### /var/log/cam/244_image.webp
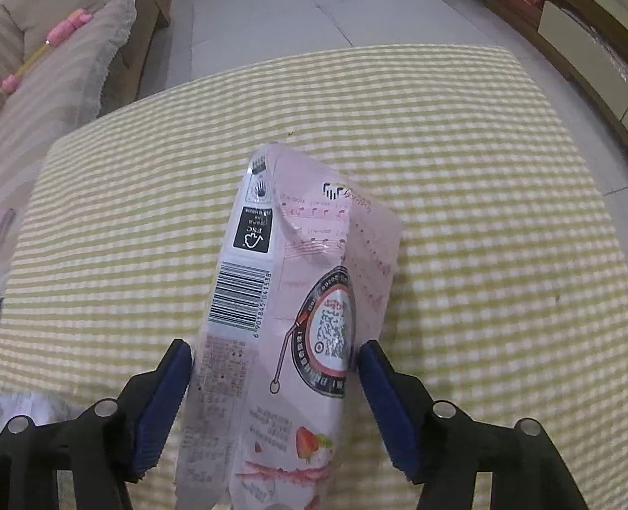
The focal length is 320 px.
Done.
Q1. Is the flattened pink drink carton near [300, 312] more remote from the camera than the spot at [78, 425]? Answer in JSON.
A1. {"estimate": true}

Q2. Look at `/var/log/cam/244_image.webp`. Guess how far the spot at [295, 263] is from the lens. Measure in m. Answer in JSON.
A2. {"estimate_m": 0.108}

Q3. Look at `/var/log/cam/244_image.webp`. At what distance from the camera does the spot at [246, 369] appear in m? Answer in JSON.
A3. {"estimate_m": 0.099}

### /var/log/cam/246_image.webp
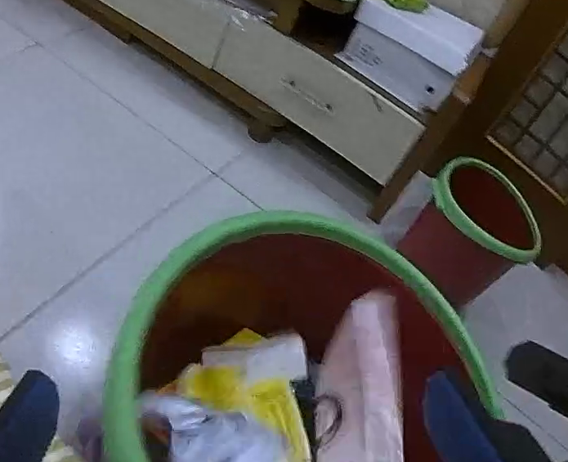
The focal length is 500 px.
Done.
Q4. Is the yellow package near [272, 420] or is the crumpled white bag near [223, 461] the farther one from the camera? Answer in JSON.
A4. {"estimate": "yellow package"}

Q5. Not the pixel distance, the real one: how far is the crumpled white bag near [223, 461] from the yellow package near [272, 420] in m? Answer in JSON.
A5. {"estimate_m": 0.055}

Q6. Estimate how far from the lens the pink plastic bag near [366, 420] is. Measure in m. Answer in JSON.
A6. {"estimate_m": 0.288}

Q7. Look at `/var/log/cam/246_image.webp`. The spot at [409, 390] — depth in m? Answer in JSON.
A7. {"estimate_m": 0.389}

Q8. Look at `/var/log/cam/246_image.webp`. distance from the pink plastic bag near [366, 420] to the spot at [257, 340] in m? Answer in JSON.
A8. {"estimate_m": 0.100}

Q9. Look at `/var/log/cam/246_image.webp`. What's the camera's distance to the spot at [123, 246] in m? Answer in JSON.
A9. {"estimate_m": 0.846}

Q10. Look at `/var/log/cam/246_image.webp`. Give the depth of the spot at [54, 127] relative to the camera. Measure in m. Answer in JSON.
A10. {"estimate_m": 0.954}

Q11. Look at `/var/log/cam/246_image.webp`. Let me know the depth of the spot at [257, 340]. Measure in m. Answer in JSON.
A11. {"estimate_m": 0.350}

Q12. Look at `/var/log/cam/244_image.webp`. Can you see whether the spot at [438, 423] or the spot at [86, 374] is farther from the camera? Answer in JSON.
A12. {"estimate": "spot at [86, 374]"}

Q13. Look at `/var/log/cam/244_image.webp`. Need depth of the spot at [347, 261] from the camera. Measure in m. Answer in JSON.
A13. {"estimate_m": 0.107}

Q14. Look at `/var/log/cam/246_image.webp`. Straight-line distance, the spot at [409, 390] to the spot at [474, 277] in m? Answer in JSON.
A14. {"estimate_m": 0.616}

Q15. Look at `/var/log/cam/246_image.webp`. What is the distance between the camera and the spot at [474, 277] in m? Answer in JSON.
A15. {"estimate_m": 0.940}

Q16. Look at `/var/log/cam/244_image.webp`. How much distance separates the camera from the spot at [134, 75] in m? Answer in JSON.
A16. {"estimate_m": 0.792}

